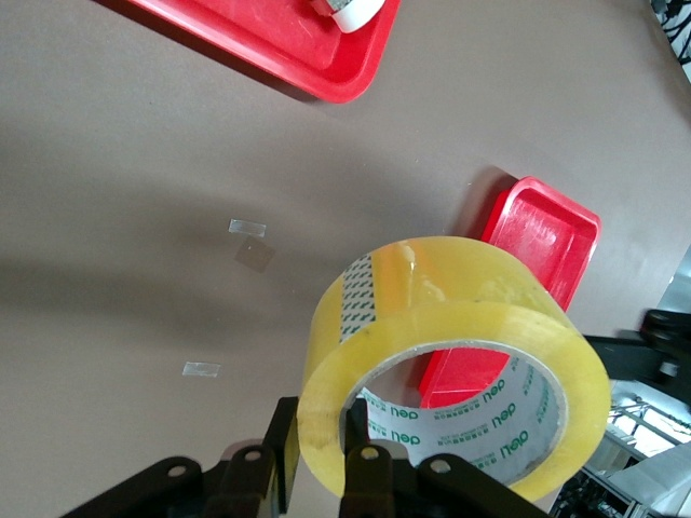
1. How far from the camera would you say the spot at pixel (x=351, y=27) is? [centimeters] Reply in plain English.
The spot at pixel (x=351, y=27) has a depth from the camera of 30.2 cm.
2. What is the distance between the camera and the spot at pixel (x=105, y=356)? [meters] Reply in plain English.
The spot at pixel (x=105, y=356) lies at roughly 0.319 m from the camera.
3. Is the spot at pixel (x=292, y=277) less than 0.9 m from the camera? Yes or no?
Yes.
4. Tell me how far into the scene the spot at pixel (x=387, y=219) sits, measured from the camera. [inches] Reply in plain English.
The camera is separated from the spot at pixel (x=387, y=219) by 16.9 in.
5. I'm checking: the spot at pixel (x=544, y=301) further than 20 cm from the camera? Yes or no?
No.
